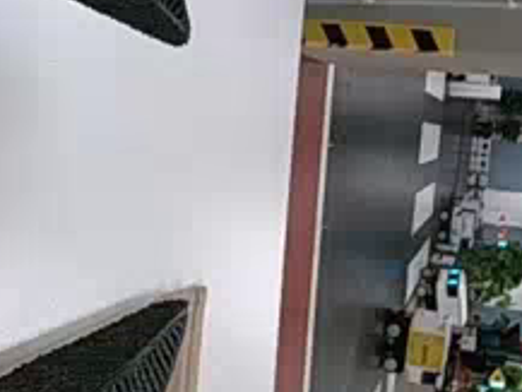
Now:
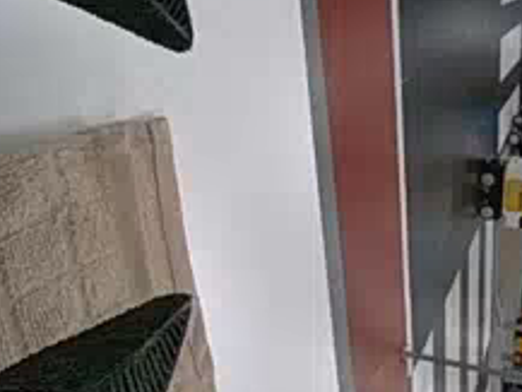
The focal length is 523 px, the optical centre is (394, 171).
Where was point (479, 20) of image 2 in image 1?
[398, 176]
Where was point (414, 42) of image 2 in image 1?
[337, 192]
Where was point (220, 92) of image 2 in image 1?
[233, 266]
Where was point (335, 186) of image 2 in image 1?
hidden
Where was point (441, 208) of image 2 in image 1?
[345, 357]
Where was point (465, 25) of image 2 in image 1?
[384, 180]
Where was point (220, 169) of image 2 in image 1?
[222, 322]
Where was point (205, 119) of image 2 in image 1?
[222, 285]
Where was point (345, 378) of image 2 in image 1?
out of view
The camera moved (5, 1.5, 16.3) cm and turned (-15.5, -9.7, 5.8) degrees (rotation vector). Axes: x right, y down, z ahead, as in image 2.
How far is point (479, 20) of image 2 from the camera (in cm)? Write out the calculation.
In image 1: (398, 176)
Lens distortion: small
Without the rotation = (398, 176) rotated by (15.5, 9.7, -5.8) degrees = (483, 25)
Disparity in y = 25 − 20 = 5 px, too small to triangulate
Estimated depth ≈ 512.1 cm
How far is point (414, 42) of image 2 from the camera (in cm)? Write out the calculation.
In image 1: (337, 192)
Lens distortion: small
Without the rotation = (337, 192) rotated by (15.5, 9.7, -5.8) degrees = (421, 50)
Disparity in y = 50 − 42 = 8 px, too small to triangulate
Estimated depth ≈ 331.8 cm
